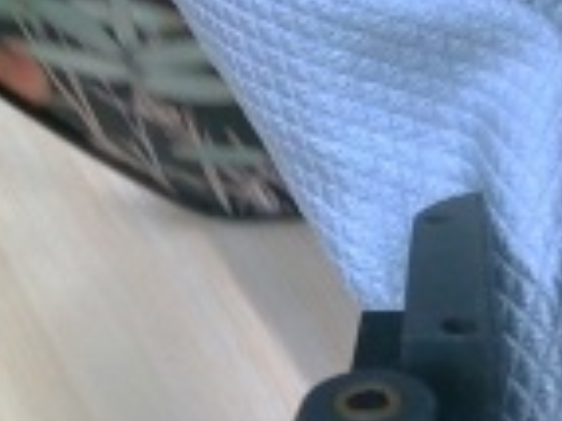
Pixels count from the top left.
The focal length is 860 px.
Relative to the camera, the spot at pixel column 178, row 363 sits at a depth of 18.1 cm.
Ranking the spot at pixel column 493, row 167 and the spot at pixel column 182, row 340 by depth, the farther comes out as the spot at pixel column 182, row 340.
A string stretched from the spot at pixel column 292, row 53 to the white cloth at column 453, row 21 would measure 2.1 cm.
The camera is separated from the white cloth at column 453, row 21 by 10.1 cm.
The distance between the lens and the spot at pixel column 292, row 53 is 10.8 cm.
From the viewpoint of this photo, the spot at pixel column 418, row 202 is 11.0 cm away.
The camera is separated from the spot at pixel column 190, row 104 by 15.9 cm.
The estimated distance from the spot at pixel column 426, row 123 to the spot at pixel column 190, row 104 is 6.1 cm.
